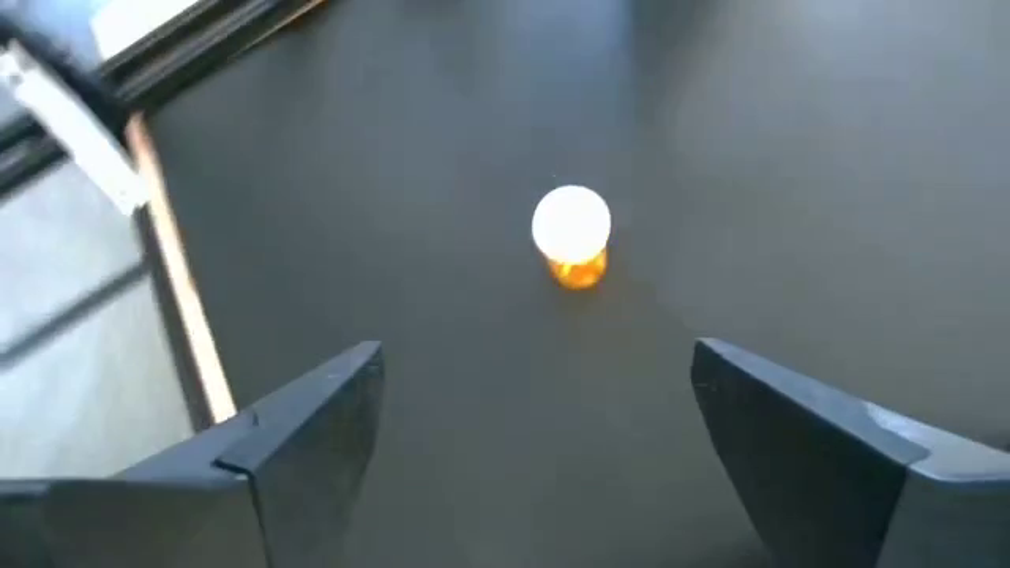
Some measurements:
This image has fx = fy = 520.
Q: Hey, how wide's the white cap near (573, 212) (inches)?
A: 1.8 inches wide.
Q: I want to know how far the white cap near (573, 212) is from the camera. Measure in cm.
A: Roughly 30.9 centimetres.
